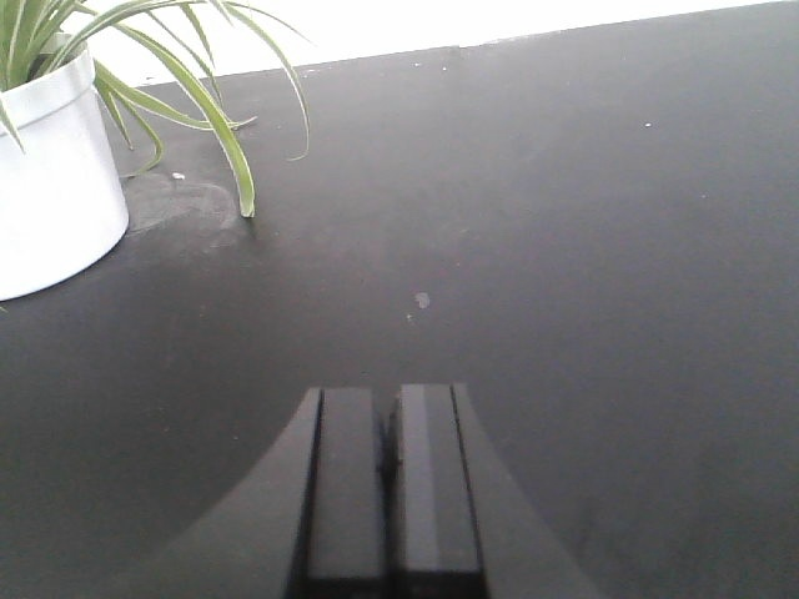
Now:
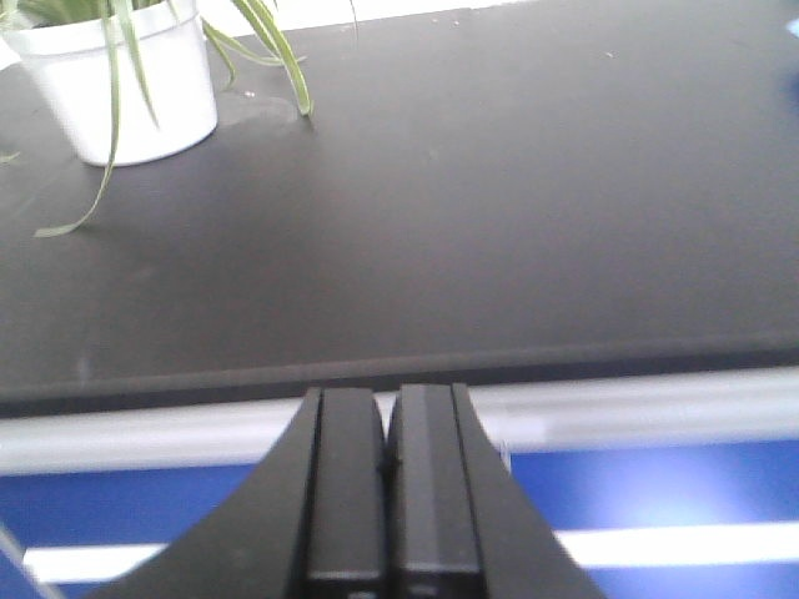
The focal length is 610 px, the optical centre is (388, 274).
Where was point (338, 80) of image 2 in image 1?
[295, 156]
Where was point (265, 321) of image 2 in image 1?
out of view
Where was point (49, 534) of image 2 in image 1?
out of view
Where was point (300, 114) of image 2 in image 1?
[241, 215]
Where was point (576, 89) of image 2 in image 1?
[612, 183]
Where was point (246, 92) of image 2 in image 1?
[174, 174]
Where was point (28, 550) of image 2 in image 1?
out of view
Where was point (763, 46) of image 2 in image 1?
out of view
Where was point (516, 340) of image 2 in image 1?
out of view
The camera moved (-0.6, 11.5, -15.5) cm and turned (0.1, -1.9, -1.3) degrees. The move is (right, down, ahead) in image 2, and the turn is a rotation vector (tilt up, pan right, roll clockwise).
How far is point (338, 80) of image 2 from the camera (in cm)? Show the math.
Match in image 1: (295, 156)
Lens distortion: small
Corrected for the turn = (295, 156) rotated by (-0.1, 1.9, 1.3) degrees = (318, 156)
Shift in y = 156 - 80 = 76 px
Pixels from centre = 156 - 274 = -118 px
Depth = (focal length · move down - pixels from centre · move ahead) / shift = (610 · 11.5 - (-118) · (-15.5)) / 76 = (7015 - 1829) / 76 = 5186 / 76 = 68.2 cm
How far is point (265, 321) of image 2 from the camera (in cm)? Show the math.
Match in image 1: out of view, so can't triangulate
Depth by eye ≈ 36.0 cm
